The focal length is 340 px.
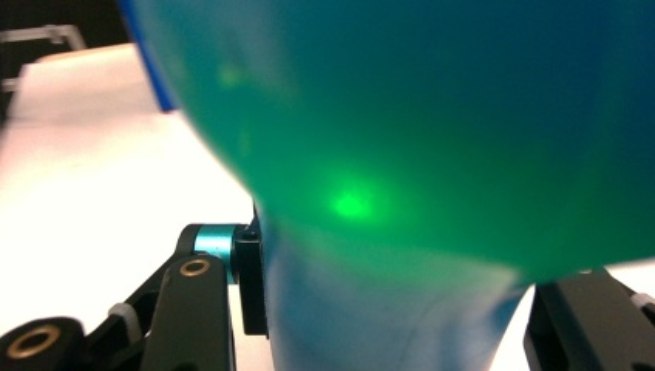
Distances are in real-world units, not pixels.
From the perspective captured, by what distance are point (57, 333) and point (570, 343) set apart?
0.286ft

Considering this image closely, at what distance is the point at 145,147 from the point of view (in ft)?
1.026

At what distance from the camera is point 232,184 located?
0.901ft

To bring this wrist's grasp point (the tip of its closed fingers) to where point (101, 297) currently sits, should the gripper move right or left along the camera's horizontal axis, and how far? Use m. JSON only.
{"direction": "left", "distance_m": 0.146}

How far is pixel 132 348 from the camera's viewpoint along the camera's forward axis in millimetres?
61

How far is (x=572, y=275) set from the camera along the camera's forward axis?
70 millimetres

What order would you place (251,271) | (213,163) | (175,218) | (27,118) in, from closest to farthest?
(251,271), (175,218), (213,163), (27,118)

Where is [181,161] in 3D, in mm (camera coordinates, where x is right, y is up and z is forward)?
(-129, 21, 297)

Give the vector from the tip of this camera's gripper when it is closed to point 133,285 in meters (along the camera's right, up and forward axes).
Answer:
(-0.130, -0.056, 0.096)

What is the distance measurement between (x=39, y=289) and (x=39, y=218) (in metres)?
0.070

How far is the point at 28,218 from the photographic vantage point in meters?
0.250

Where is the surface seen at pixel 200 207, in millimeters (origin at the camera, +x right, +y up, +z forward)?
(-97, -18, 256)

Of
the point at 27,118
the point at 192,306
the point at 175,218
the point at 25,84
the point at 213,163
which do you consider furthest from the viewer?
the point at 25,84

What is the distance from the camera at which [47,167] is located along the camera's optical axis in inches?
11.56

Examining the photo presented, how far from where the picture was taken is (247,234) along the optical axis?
0.295 ft

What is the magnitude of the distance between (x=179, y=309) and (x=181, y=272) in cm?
1.1

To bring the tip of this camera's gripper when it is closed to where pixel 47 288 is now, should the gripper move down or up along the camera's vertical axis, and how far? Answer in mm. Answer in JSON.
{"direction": "down", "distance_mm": 58}

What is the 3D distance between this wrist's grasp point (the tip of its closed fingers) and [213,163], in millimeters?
214

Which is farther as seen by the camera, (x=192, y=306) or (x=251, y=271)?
(x=251, y=271)

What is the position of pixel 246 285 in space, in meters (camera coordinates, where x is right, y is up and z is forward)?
(-0.021, -0.027, 0.089)

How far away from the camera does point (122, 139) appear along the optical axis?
1.060 ft

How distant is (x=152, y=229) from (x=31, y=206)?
0.350 feet

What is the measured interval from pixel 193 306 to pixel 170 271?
0.044ft

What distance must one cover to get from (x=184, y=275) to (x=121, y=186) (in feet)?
0.819

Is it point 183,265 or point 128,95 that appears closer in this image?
point 183,265

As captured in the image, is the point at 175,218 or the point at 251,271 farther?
the point at 175,218

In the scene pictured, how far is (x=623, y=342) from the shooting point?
0.056 meters
